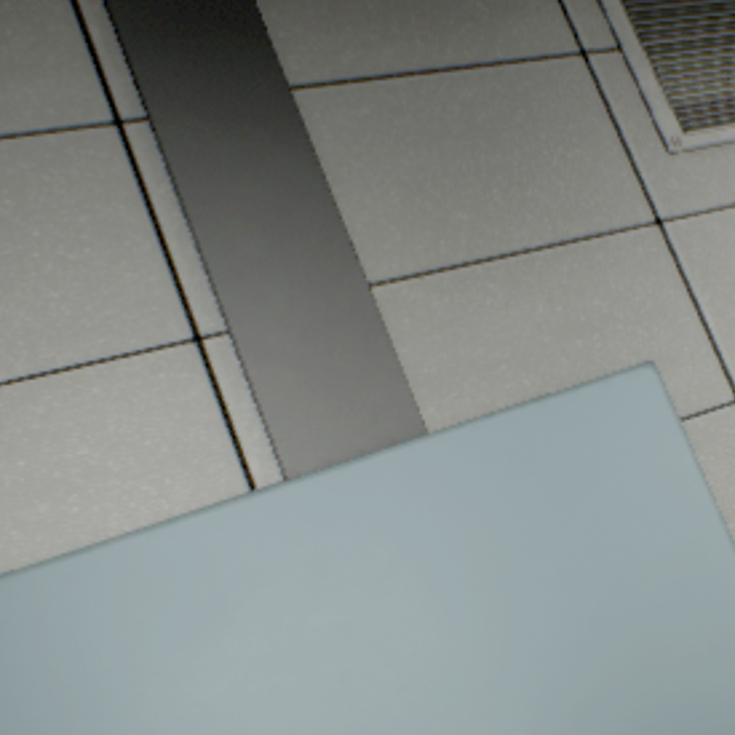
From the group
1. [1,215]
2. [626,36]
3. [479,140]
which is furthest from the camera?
[626,36]

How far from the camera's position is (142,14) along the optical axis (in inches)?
79.9

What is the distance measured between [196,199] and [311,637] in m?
0.92

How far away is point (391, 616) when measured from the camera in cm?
147

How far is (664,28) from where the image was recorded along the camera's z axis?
7.58 ft

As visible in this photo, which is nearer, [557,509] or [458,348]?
[557,509]

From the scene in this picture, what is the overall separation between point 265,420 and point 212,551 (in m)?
0.31

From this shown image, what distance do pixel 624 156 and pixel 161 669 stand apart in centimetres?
158

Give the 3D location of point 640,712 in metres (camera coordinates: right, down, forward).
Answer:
(0.49, 0.63, 1.42)

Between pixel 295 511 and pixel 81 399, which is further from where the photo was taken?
pixel 81 399

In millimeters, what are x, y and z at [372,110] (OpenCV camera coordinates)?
(33, -564, 2072)

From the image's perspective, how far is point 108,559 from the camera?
1483 millimetres

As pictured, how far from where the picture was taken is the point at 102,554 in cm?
148

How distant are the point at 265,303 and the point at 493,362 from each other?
19.0 inches

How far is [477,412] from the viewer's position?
1820mm

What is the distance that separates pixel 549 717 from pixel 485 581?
0.88ft

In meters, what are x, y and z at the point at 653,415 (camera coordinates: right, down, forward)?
(0.57, 0.10, 1.63)

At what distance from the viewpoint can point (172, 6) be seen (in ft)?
6.73

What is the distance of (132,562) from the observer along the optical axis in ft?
4.86

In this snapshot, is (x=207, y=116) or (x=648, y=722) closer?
(x=648, y=722)

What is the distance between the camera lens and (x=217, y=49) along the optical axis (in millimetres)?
2028

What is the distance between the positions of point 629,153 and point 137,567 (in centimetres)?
151

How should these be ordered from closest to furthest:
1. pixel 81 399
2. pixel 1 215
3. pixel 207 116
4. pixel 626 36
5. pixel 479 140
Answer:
pixel 81 399
pixel 1 215
pixel 207 116
pixel 479 140
pixel 626 36
